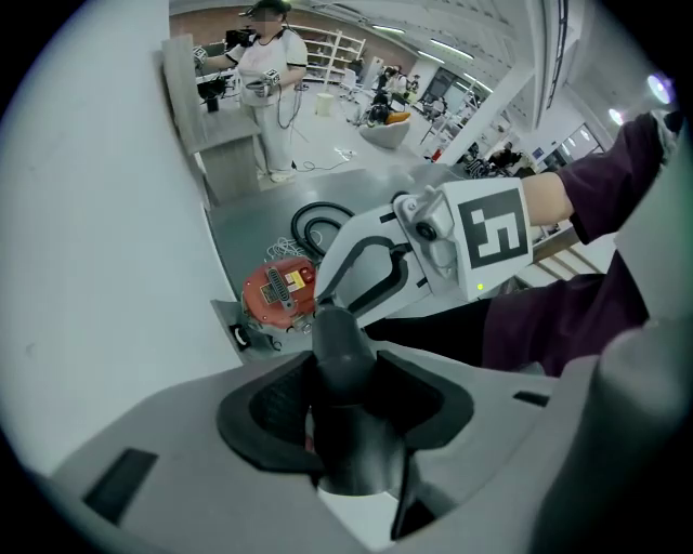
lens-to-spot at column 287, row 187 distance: 1.14 meters
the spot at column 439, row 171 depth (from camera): 2.03 meters
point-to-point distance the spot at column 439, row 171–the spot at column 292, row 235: 2.41 meters
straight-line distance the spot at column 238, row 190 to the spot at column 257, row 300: 1.08 meters
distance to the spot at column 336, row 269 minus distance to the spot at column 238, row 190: -0.91 meters
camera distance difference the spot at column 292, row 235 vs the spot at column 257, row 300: 0.50 meters
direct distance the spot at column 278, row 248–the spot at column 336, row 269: 0.91 meters
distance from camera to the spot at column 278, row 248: 0.96 meters
